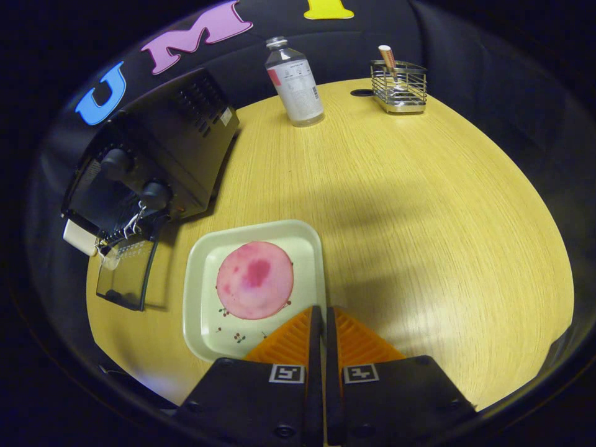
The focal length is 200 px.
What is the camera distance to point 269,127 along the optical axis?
334 millimetres

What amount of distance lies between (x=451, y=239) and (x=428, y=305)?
0.07 metres

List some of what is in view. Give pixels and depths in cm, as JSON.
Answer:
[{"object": "table", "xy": [416, 205], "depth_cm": 17.4}, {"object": "tray", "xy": [195, 323], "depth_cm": 17.3}]

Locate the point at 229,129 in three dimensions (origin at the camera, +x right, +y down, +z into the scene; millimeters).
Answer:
(-124, -187, 306)

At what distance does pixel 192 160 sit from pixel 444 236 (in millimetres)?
285

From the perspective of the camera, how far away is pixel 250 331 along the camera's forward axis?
0.16 meters

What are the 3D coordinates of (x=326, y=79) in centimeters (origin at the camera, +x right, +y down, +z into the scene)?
(7.3, -54.7, 50.2)

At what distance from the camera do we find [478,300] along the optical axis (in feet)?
0.36

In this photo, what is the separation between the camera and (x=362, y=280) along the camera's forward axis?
0.16 meters

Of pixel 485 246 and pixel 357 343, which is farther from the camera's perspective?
pixel 485 246

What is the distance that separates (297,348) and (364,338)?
3.8 cm

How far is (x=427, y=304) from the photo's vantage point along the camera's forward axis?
0.13m

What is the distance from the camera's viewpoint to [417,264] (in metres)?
0.15

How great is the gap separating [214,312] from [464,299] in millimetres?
240

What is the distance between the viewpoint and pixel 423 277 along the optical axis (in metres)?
0.14

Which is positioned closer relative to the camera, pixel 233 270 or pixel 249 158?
pixel 233 270

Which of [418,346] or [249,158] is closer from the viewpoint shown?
[418,346]

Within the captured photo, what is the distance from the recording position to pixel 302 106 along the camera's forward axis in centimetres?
27.2
